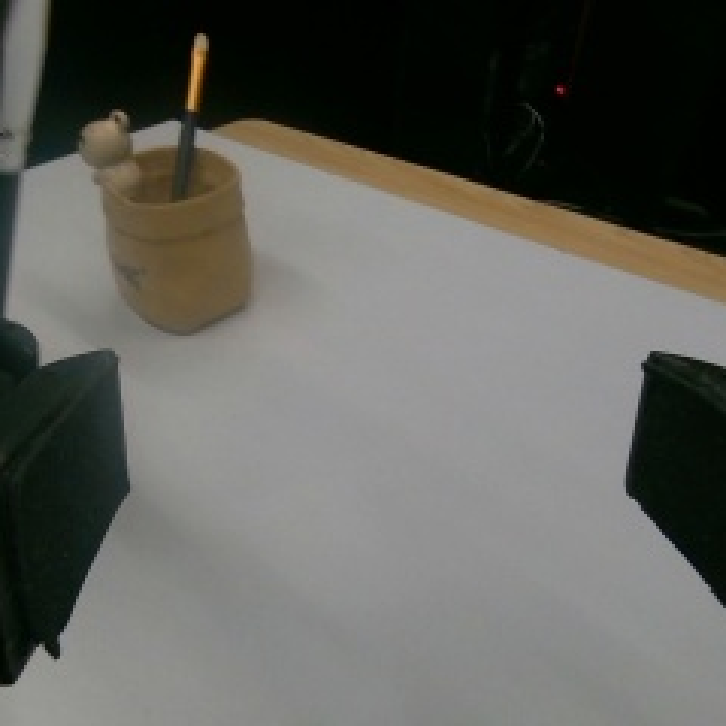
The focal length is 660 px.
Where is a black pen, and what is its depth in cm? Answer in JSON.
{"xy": [7, 37], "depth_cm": 11.3}
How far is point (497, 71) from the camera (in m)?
1.693
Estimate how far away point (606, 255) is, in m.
0.440
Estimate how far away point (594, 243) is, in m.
0.454
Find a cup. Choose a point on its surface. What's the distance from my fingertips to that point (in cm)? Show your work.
Where the fingertips would meet: pixel (370, 413), depth ≈ 11.2 cm
Cup: pixel (176, 237), depth ≈ 31.6 cm
Ahead = object depth - fingertip depth = 31.6 - 11.2 = 20.4 cm
Right of the fingertips ≈ -7.7 cm
Down from the fingertips ≈ -7.0 cm
Distance = √(ahead² + right² + down²) = √(20.4² + (-7.7)² + (-7.0)²) = 22.9 cm
